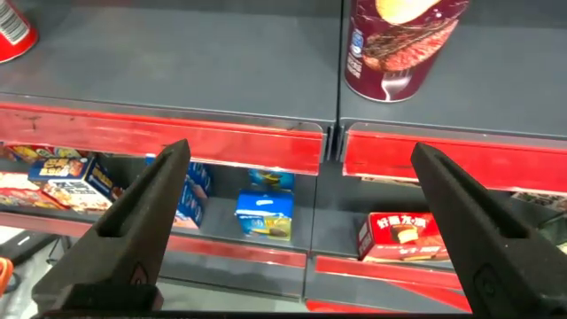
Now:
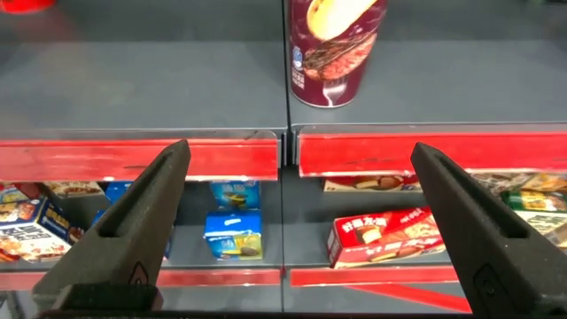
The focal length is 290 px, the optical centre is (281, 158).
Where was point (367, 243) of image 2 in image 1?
[402, 242]
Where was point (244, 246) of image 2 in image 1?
[274, 227]
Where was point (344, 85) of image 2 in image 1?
[407, 78]
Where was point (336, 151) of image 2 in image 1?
[387, 152]
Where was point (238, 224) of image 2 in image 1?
[270, 205]
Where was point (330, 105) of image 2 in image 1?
[387, 100]
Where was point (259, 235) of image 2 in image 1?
[289, 219]
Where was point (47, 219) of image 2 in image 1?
[93, 177]
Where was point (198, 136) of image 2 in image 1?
[237, 122]
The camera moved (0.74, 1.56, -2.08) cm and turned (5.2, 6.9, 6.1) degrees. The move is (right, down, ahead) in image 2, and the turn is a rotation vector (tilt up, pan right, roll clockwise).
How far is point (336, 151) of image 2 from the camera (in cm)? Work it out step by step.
Same point in image 1: (387, 152)
Lens distortion: small
Without the rotation = (387, 152) rotated by (-5.2, -6.9, -6.1) degrees = (349, 169)
Parallax in y = 169 − 151 = 18 px
Pixels from centre = 169 − 158 = 11 px
Depth = (focal length × move down − pixels from centre × move ahead) ÷ parallax = (290 × 1.56 − 11 × (-2.08)) ÷ 18 = (452.4 − (-22.88)) ÷ 18 = 475.28 ÷ 18 = 26.4 cm
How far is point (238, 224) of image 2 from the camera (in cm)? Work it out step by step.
Same point in image 1: (270, 205)
Lens distortion: small
Without the rotation = (270, 205) rotated by (-5.2, -6.9, -6.1) degrees = (241, 236)
Parallax in y = 236 − 224 = 12 px
Pixels from centre = 236 − 158 = 78 px
Depth = (focal length × move down − pixels from centre × move ahead) ÷ parallax = (290 × 1.56 − 78 × (-2.08)) ÷ 12 = (452.4 − (-162.24)) ÷ 12 = 614.64 ÷ 12 = 51.2 cm
